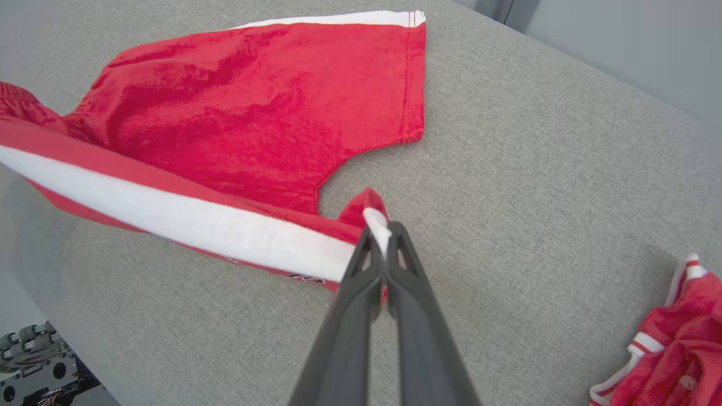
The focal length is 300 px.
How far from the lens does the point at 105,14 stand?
35.6 cm

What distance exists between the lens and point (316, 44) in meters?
0.28

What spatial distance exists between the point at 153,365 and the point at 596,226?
37.3 centimetres

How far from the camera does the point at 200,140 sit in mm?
273

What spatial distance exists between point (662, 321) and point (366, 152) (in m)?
0.25

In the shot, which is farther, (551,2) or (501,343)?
(551,2)

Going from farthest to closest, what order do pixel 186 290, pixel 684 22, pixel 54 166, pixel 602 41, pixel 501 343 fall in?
pixel 602 41
pixel 684 22
pixel 186 290
pixel 501 343
pixel 54 166

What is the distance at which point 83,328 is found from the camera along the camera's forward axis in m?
0.27

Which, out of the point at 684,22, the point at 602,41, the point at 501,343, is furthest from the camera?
the point at 602,41

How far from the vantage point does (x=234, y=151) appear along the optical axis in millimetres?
266

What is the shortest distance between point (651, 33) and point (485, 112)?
1.320ft

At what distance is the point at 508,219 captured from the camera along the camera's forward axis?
231 mm

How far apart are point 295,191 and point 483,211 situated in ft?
0.50

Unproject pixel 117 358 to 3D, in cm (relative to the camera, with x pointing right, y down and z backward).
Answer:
(-20.8, 13.3, -25.6)

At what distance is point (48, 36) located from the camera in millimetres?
365

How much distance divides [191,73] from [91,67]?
0.16m

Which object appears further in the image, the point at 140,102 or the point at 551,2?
the point at 551,2

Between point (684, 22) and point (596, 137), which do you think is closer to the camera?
point (596, 137)

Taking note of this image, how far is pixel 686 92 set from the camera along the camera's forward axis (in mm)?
447

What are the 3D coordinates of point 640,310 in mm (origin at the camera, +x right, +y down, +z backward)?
(203, 78, -205)

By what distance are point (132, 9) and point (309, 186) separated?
0.33 metres

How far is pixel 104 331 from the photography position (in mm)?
263

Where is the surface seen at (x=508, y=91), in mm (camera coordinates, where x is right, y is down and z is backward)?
(134, -102, -269)
